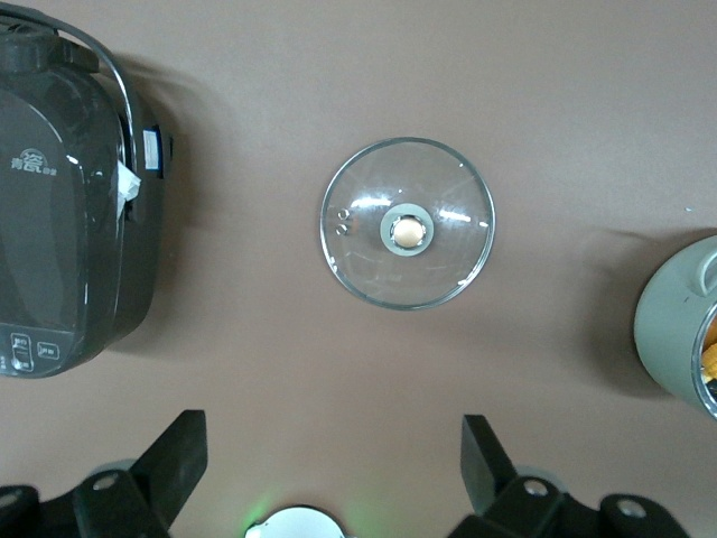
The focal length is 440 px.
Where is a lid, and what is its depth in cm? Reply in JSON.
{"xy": [406, 222], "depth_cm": 55.1}
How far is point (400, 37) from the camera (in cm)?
55.5
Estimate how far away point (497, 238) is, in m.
0.609
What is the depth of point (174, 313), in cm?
64.7
